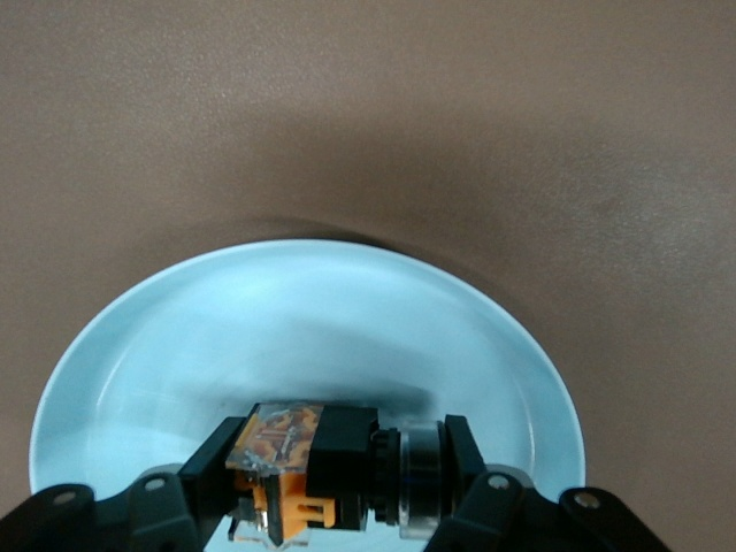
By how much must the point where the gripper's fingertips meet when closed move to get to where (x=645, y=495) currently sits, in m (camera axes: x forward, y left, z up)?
(0.016, -0.122, -0.025)

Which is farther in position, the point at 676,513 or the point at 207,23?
the point at 676,513

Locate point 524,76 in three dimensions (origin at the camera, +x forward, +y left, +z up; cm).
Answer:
(13.4, -4.6, 6.2)

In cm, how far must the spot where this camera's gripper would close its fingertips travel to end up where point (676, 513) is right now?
14.2

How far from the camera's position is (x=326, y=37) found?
0.130 m

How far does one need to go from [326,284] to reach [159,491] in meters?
0.072

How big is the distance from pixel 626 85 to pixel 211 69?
126 millimetres

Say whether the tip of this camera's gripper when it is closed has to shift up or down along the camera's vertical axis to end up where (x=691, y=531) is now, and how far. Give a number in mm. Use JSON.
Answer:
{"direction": "down", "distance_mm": 43}

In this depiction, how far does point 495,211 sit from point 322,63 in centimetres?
7.0

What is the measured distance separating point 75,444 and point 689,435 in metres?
0.227

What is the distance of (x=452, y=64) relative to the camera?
0.436ft

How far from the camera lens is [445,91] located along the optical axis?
13.5 cm

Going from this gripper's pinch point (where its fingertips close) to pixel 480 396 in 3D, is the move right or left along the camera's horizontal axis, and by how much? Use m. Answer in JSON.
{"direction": "right", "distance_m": 0.049}

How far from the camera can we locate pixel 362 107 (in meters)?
0.136

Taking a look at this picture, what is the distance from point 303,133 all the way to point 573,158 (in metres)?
0.086

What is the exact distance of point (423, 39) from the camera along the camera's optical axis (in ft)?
0.429

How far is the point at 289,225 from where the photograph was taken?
0.477 ft

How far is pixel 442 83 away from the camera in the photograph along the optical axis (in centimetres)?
13.4

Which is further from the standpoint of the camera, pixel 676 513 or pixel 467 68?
pixel 676 513

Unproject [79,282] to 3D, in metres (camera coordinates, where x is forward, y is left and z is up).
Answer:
(0.149, 0.098, 0.000)

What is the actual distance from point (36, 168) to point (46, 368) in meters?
0.070

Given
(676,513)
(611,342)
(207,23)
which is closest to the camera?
(207,23)

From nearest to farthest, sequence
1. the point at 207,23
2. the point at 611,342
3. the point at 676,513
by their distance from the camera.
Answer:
the point at 207,23, the point at 611,342, the point at 676,513

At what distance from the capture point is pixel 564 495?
0.349 feet

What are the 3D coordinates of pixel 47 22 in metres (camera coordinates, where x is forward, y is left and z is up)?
(0.127, 0.093, 0.074)

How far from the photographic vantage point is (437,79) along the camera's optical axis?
13.4cm

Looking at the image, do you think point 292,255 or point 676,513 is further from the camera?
point 676,513
